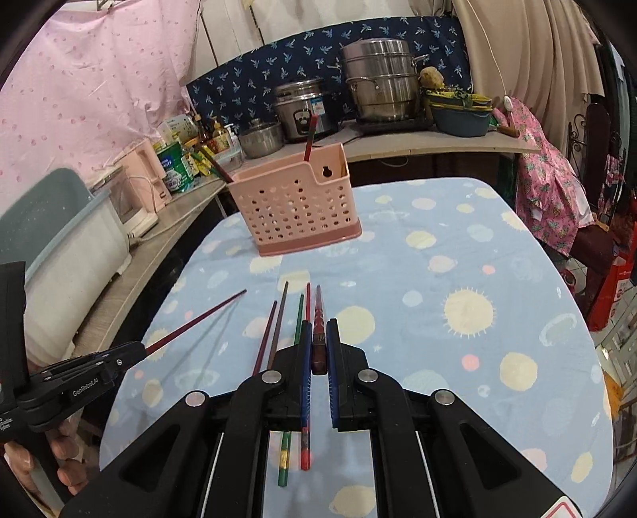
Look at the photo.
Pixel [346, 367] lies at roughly 9 cm from the camera.
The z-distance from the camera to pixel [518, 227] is 31 cm.
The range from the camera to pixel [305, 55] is 83 cm.
